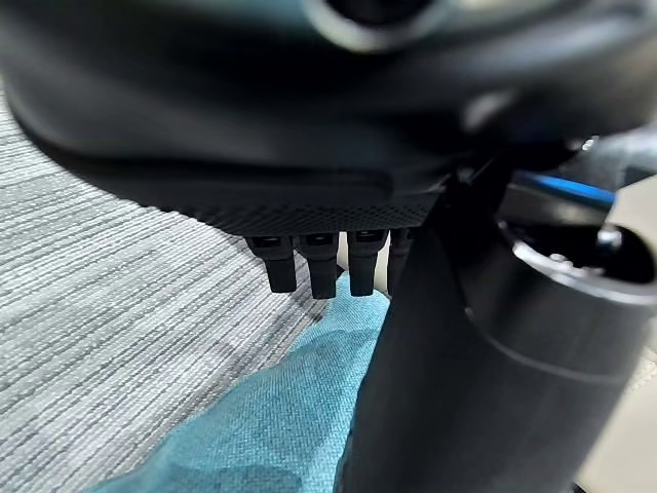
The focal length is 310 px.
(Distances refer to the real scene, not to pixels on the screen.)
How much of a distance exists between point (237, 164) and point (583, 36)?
0.054m

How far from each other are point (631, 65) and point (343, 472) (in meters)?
0.104

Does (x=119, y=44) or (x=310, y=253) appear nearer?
(x=119, y=44)

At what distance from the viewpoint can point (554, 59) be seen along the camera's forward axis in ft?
0.137

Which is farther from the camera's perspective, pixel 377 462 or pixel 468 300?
pixel 377 462

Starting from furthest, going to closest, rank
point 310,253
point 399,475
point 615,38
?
point 310,253
point 399,475
point 615,38

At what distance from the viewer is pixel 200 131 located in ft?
0.162

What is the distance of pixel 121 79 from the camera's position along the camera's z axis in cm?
4.3

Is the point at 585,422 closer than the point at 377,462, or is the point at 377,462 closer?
the point at 585,422

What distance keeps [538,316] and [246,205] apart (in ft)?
0.192

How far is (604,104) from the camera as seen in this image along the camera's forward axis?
4.7 cm

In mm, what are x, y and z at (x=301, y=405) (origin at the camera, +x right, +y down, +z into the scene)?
(-21, 75, 159)

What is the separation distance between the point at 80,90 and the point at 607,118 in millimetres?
79

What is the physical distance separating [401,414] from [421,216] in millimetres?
43

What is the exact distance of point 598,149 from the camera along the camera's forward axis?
52 mm

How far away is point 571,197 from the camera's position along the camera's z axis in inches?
1.80

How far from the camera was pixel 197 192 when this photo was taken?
0.207 feet

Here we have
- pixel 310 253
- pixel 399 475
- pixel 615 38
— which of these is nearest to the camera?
pixel 615 38

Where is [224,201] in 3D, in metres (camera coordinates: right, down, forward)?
(-0.025, -0.012, 0.067)

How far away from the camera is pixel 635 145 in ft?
0.178

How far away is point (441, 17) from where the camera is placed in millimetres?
39

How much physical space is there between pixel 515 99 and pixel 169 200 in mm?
65

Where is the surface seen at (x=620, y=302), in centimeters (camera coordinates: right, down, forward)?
(3.6, 0.6, 4.0)
